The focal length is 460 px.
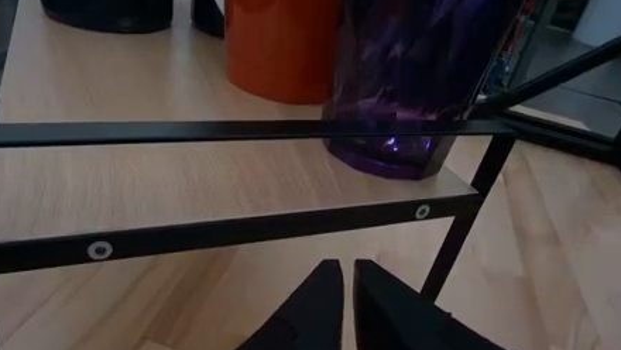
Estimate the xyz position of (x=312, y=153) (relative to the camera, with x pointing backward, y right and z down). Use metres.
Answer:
(-0.215, 0.001, -0.010)

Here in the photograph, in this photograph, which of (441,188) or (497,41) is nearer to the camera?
(497,41)

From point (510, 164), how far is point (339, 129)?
1.751 feet

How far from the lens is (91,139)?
128 millimetres

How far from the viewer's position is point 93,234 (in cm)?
14.4

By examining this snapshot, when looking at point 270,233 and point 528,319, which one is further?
point 528,319

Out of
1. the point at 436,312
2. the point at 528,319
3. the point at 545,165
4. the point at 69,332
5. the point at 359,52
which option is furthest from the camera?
the point at 545,165

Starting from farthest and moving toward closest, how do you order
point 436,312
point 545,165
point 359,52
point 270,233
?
point 545,165, point 359,52, point 270,233, point 436,312

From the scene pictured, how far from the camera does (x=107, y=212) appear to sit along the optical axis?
15.4 centimetres

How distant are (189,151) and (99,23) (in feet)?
0.571

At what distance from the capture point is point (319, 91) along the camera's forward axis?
0.876ft

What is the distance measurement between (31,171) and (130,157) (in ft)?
0.113

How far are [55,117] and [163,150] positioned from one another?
0.190ft

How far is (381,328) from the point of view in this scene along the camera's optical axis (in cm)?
7.7

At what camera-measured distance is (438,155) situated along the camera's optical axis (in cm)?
21.2

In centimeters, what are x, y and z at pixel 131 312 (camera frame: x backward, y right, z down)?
(-30.5, -12.2, 9.4)

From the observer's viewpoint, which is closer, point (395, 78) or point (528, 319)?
point (395, 78)

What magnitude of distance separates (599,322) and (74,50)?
45.1 cm

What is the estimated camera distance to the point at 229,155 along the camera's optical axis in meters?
0.197

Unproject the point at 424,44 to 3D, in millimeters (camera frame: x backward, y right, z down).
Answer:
(-177, 43, -50)

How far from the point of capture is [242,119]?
243mm

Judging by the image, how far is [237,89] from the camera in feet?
0.897

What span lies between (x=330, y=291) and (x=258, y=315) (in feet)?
0.827
